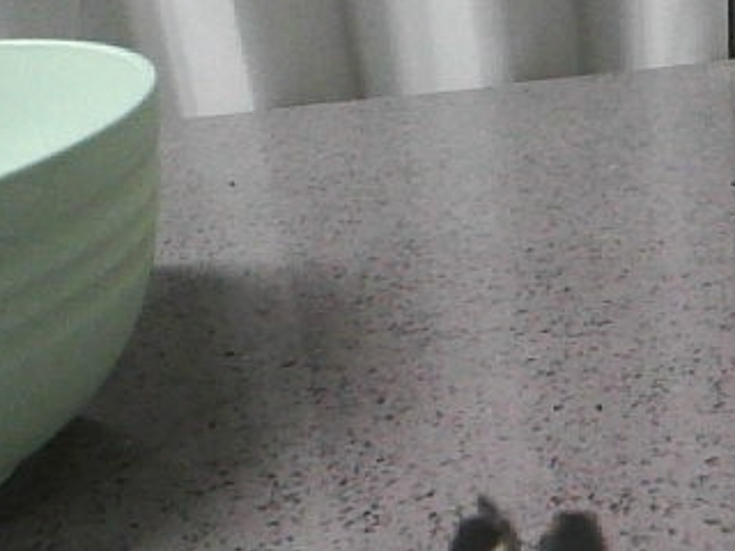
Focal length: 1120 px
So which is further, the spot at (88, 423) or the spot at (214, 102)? the spot at (214, 102)
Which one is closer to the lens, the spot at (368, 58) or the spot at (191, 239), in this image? the spot at (191, 239)
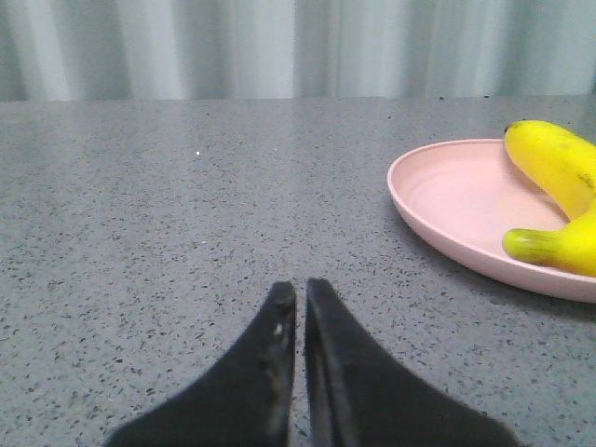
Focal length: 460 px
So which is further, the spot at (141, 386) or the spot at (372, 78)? the spot at (372, 78)
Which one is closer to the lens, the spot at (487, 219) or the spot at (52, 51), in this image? the spot at (487, 219)
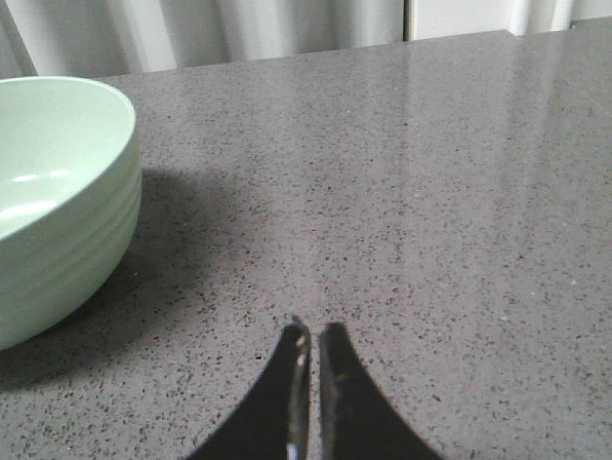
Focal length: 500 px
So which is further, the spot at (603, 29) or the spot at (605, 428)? the spot at (603, 29)
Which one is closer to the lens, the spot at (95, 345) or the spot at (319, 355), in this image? the spot at (319, 355)
